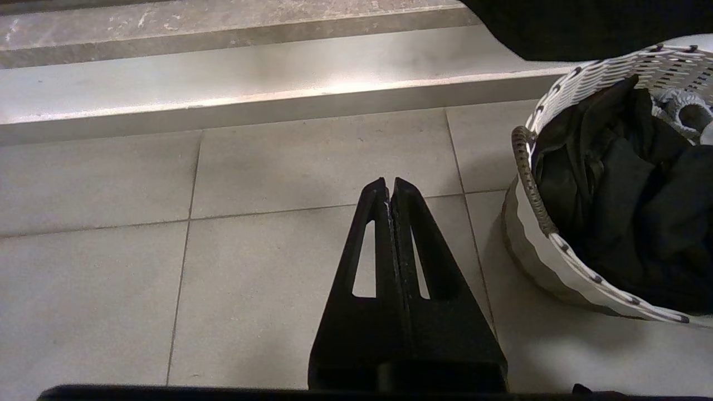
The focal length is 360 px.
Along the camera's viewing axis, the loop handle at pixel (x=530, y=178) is 38 cm out.
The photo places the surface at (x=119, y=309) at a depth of 69 cm.
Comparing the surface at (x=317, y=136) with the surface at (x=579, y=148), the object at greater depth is the surface at (x=317, y=136).
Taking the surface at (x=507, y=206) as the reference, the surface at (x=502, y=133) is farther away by 22 cm.
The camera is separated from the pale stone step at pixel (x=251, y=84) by 77 cm.
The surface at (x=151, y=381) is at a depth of 63 cm.
